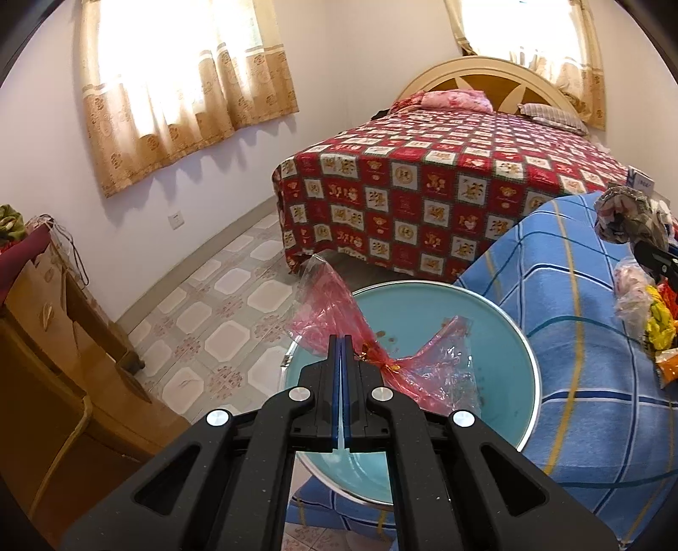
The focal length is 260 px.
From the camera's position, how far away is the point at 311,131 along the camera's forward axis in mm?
2060

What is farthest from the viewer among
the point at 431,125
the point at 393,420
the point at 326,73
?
the point at 326,73

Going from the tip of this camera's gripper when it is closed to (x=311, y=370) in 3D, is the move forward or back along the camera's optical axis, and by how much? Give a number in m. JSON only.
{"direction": "back", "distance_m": 0.037}

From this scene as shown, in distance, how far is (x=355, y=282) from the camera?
1.15m

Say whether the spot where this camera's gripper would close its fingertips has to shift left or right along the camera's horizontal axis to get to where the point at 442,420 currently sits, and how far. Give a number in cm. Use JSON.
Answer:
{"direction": "right", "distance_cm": 3.3}

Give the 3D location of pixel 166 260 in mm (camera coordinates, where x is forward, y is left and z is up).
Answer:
(1305, 1024, 110)

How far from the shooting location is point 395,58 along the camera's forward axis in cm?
184.3

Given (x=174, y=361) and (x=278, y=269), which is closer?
(x=174, y=361)

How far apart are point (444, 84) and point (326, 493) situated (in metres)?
2.77

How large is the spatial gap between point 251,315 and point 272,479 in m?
1.14

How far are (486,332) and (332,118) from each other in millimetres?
2607

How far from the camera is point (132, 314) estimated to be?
44.91 inches

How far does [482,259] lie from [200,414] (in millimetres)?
987

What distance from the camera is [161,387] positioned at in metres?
0.85

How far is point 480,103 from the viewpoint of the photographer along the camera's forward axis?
146.1 centimetres

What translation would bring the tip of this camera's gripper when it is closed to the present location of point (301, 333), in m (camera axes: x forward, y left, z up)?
(0.008, 0.020, 0.005)

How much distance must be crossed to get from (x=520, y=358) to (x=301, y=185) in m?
0.90

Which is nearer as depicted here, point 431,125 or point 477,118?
point 431,125

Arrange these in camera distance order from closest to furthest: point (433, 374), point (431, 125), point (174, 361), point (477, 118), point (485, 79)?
point (433, 374) → point (174, 361) → point (431, 125) → point (477, 118) → point (485, 79)

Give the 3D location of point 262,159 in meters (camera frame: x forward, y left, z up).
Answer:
(1.724, 0.562, 0.881)

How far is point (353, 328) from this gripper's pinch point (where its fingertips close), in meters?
0.01

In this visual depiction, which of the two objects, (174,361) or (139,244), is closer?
(174,361)

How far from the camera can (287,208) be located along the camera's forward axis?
1.01 meters

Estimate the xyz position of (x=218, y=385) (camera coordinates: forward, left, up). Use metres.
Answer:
(0.856, 0.457, -0.401)

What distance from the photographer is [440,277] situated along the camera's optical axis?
84.6cm

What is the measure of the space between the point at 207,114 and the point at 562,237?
168.2 centimetres

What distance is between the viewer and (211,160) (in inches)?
54.02
